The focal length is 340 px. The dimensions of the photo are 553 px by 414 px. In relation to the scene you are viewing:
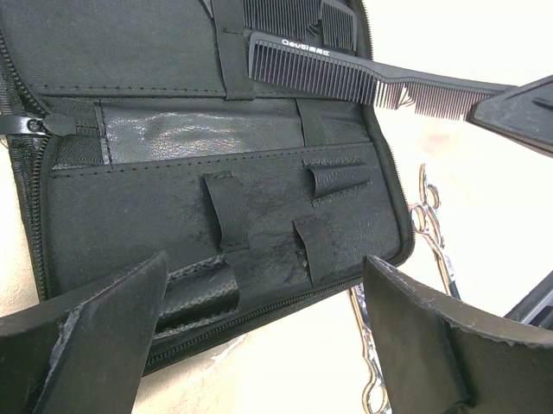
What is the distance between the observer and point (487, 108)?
0.215m

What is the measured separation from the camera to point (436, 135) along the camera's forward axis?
317 mm

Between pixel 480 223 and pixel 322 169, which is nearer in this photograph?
pixel 322 169

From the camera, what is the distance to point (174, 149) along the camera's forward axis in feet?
0.542

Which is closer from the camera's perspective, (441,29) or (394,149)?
(394,149)

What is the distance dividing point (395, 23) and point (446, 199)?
0.168 m

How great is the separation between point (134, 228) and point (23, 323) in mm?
74

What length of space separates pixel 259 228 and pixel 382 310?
0.081 m

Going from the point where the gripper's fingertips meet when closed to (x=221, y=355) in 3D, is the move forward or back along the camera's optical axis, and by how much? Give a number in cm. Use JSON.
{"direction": "forward", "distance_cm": 2.4}

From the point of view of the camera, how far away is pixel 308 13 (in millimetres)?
221

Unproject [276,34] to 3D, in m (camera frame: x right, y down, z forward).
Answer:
(-0.004, -0.109, 0.207)

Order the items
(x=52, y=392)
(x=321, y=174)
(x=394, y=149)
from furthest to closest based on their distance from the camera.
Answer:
(x=394, y=149)
(x=321, y=174)
(x=52, y=392)

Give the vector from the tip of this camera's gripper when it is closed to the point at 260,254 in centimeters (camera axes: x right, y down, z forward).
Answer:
(-0.3, -0.1, 2.9)

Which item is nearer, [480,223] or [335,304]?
[335,304]

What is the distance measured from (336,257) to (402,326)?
0.330 ft

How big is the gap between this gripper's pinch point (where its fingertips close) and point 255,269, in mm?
27

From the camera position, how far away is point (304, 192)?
0.659 feet

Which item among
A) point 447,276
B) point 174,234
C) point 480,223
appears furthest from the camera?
point 480,223

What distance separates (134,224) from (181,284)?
0.033 m

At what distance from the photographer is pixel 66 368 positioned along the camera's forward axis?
0.256ft

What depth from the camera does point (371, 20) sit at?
282mm

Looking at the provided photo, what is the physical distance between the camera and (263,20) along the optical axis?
0.202 meters

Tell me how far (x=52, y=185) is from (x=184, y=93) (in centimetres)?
7.5

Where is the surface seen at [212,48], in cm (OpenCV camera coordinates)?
(-3.7, -8.7, 18.1)

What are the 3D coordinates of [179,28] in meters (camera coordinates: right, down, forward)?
(-0.053, -0.094, 0.171)

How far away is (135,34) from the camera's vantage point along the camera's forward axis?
15.9cm

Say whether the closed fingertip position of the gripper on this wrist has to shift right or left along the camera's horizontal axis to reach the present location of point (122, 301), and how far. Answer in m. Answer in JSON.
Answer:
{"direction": "left", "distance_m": 0.042}
